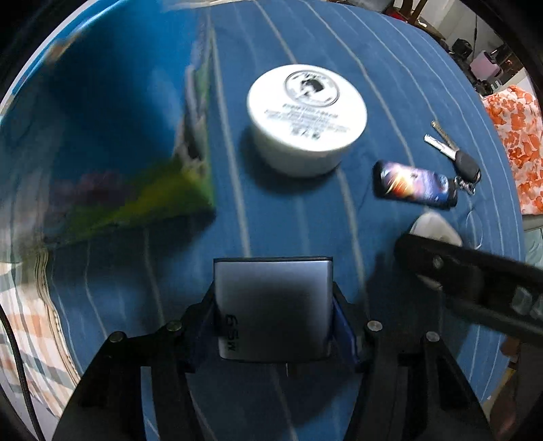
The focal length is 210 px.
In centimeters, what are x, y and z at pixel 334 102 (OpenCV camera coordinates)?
(3.3, -6.8, 9.2)

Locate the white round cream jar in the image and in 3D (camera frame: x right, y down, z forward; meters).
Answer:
(307,119), at (0.017, -0.054, 0.090)

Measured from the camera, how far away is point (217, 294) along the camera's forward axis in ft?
0.294

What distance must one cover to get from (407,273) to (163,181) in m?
0.147

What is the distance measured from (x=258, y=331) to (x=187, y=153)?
79 mm

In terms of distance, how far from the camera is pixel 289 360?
0.275 feet

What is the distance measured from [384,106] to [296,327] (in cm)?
17.3

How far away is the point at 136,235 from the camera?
0.374ft

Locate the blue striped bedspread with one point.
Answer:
(305, 41)

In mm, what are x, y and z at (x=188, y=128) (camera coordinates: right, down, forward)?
(-29, -35, 61)

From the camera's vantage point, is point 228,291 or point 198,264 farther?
point 198,264

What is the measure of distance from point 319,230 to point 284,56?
0.154 meters

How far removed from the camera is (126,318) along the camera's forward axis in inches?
4.20

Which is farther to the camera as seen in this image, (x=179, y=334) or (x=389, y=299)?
(x=389, y=299)

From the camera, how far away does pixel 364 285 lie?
0.114 metres

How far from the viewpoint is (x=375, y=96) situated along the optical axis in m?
0.131

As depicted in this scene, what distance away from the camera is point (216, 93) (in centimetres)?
12.7

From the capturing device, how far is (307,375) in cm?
10.6

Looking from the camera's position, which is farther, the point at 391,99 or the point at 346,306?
the point at 391,99
